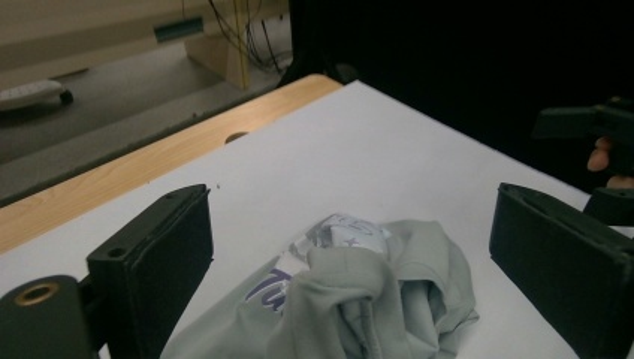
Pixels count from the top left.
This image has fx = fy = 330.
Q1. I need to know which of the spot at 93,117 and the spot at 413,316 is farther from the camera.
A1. spot at 93,117

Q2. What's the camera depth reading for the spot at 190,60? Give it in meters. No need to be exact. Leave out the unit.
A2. 2.0

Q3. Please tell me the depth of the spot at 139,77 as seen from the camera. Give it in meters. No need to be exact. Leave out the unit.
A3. 1.8

